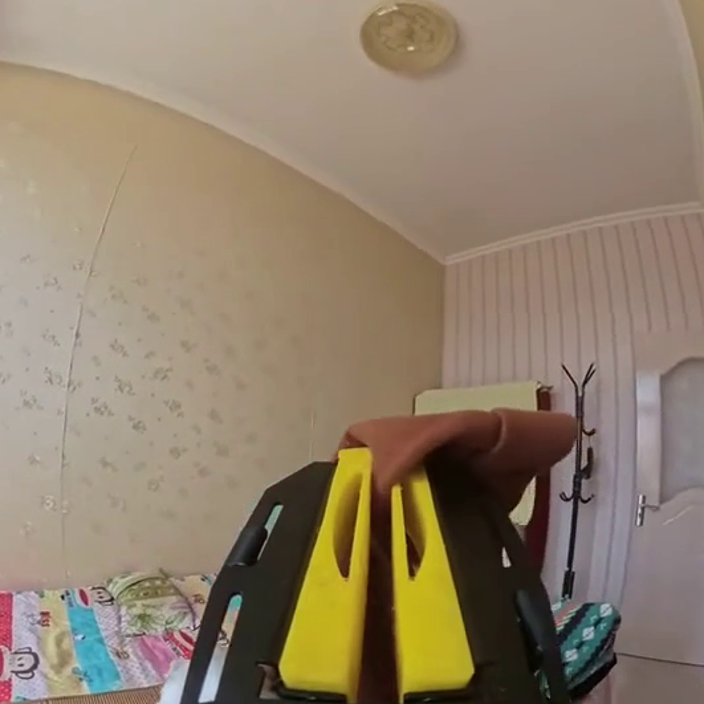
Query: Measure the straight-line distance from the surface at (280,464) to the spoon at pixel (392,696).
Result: Not in frame.
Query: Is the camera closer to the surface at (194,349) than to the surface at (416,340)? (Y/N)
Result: Y.
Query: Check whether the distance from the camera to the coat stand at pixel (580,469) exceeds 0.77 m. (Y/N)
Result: Y.
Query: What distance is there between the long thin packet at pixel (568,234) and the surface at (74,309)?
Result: Can't see any long thin packet.
